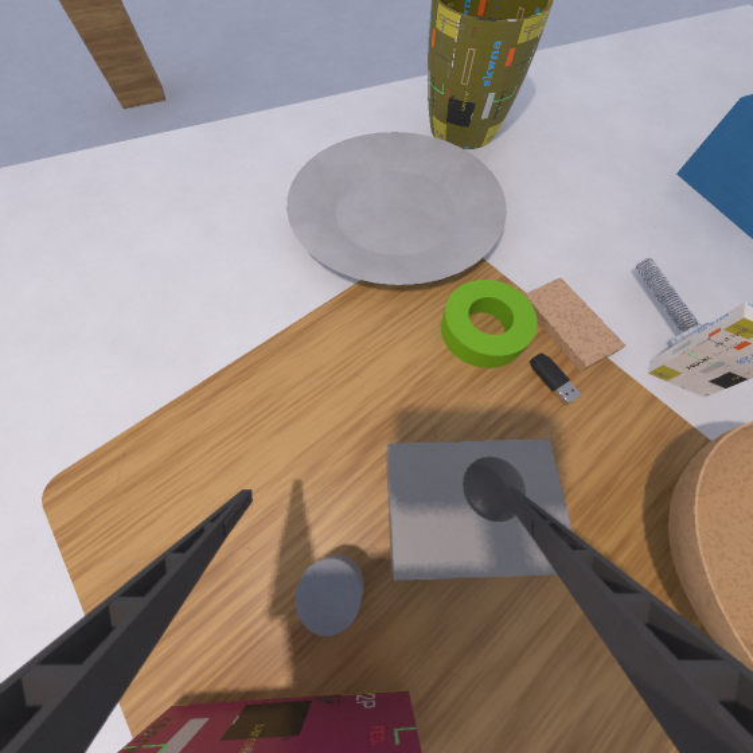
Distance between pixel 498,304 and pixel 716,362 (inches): 5.3
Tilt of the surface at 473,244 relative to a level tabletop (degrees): 14
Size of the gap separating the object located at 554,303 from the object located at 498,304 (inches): 0.3
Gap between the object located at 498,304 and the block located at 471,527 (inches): 2.4
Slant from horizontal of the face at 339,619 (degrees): 0
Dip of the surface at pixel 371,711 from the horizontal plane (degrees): 90
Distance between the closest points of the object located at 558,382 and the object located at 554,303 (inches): 0.6
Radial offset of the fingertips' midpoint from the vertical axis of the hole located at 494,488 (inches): 2.4
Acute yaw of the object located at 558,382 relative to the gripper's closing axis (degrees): 60
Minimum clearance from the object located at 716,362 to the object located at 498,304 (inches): 3.4
